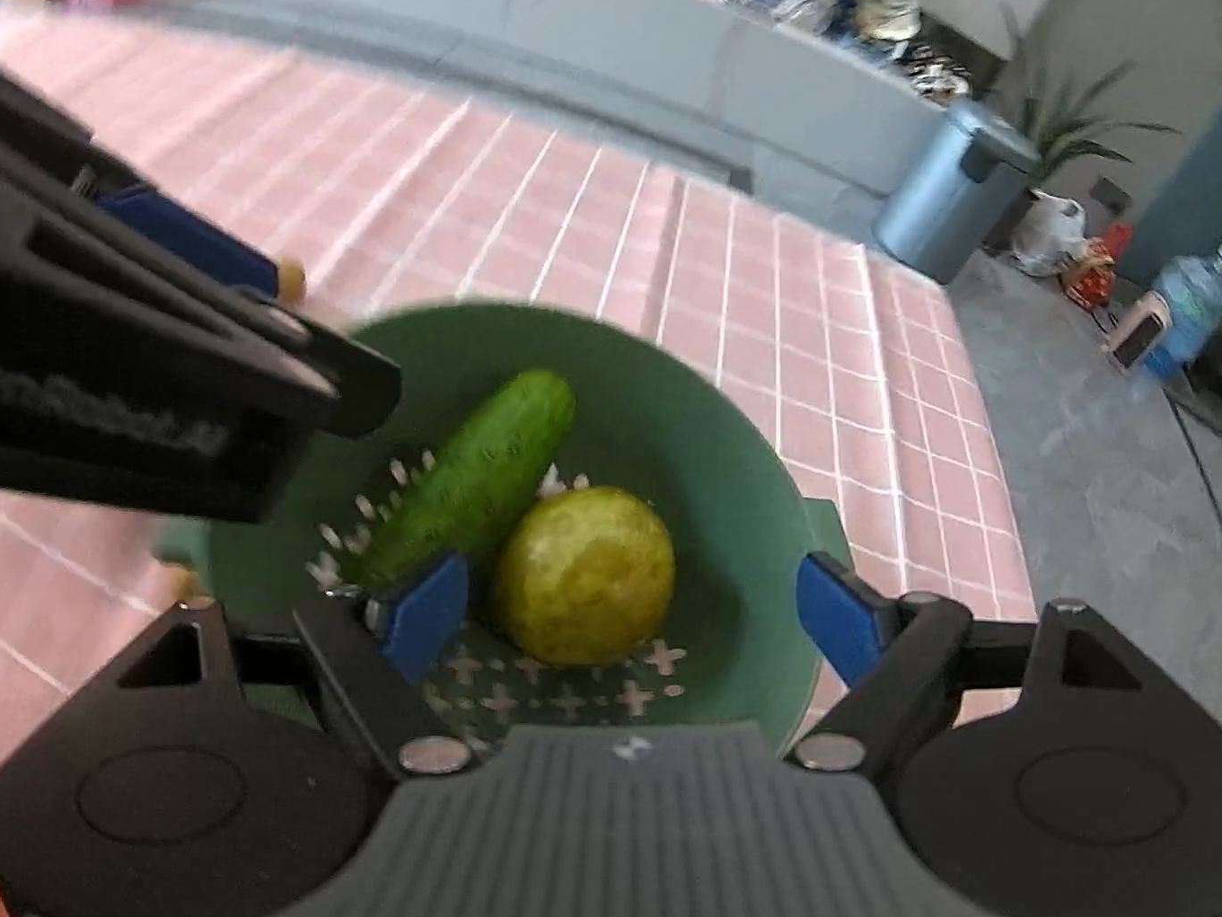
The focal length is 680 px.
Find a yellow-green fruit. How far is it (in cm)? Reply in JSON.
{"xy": [587, 567], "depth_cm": 21.3}
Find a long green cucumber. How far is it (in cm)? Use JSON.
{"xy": [482, 482], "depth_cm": 22.0}
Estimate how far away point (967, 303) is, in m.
1.464
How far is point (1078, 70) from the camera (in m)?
1.490
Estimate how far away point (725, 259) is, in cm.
46.4
